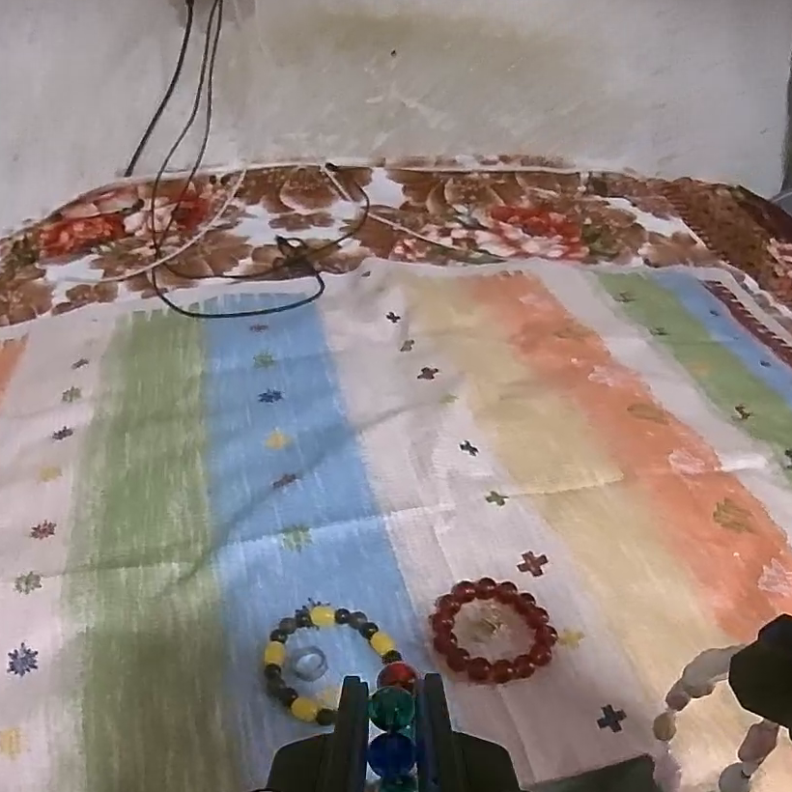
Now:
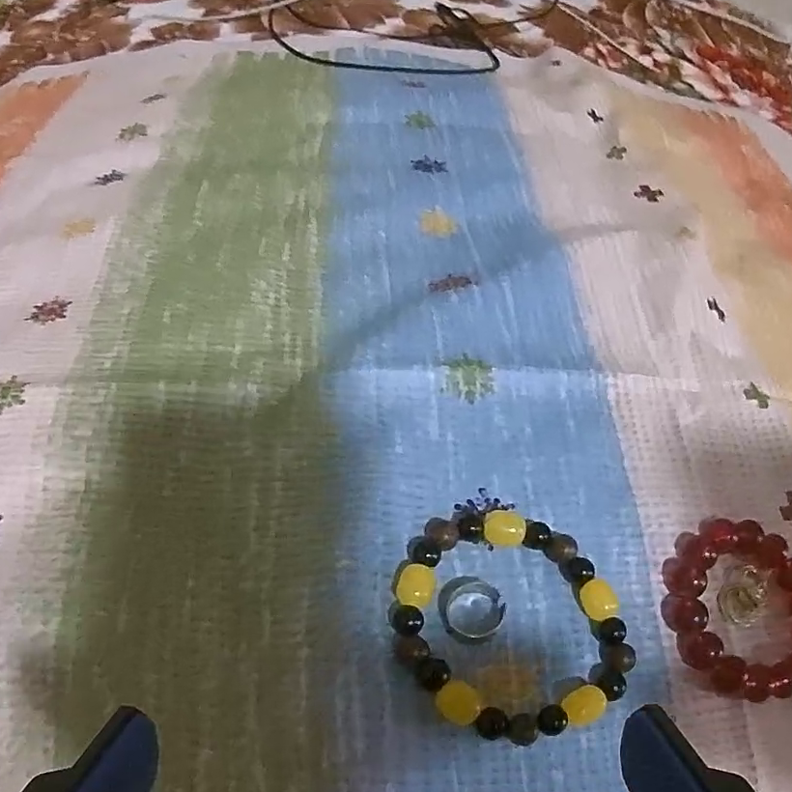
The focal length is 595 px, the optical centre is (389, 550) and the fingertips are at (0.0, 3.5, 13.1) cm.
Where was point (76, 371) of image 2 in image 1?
[69, 567]
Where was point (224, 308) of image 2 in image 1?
[153, 521]
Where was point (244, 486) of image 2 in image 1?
[177, 619]
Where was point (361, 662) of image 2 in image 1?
[250, 699]
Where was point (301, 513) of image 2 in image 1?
[209, 629]
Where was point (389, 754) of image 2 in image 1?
[268, 741]
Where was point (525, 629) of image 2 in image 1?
[342, 667]
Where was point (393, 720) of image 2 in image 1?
[269, 724]
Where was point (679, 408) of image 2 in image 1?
[436, 523]
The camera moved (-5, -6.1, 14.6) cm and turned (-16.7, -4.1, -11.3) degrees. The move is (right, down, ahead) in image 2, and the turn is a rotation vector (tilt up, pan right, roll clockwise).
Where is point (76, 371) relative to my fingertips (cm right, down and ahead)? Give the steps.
In image 1: (69, 567)
Lens distortion: too large to triangulate
Depth by eye: about 21.2 cm
Right of the camera: about -12.9 cm
Down from the camera: about -7.4 cm
Offset = (right, down, depth) - fingertips = (-12.9, -7.4, 21.2) - (0.0, 3.5, 13.1) = (-12.9, -10.9, 8.1) cm
Between the fingers? no
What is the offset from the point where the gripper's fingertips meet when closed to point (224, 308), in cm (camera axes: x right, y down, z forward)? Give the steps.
In image 1: (153, 521)
Lens distortion: too large to triangulate
Depth by eye: about 23.2 cm
Right of the camera: about -7.1 cm
Down from the camera: about -10.3 cm
Offset = (right, down, depth) - fingertips = (-7.1, -10.3, 23.2) - (0.0, 3.5, 13.1) = (-7.1, -13.8, 10.1) cm
Between the fingers? no
